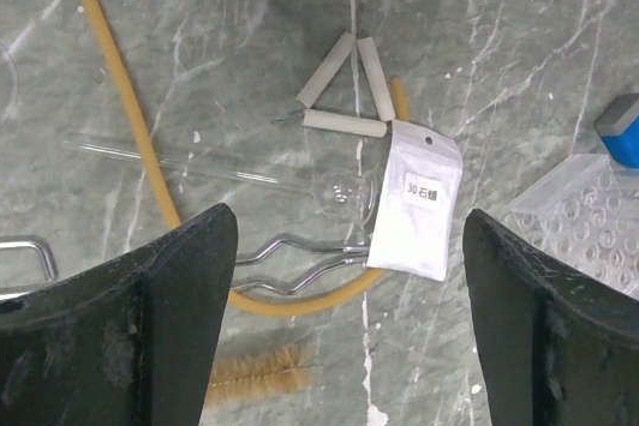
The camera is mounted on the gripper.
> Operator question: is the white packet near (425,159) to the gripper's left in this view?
Nope.
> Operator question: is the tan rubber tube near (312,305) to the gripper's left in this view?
Yep.
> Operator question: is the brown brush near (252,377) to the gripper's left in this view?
Yep.
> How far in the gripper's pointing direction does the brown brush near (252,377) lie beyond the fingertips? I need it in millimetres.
~7 mm.
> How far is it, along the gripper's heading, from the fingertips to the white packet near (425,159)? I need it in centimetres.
~13.3 cm.
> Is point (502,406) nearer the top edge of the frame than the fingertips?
Nope.
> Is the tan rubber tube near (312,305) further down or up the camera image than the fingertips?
Down.
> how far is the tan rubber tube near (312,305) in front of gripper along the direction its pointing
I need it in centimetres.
~5.0 cm.
